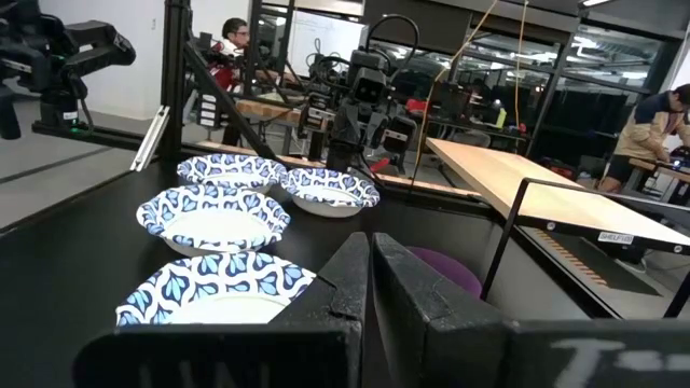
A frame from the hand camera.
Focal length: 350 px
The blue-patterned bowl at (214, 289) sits 28.4 centimeters from the gripper's fingertips.
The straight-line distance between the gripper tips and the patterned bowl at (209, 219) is 44.0 centimeters.
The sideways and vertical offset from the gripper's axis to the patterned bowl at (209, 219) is 20.2 centimeters left and 15.2 centimeters down.
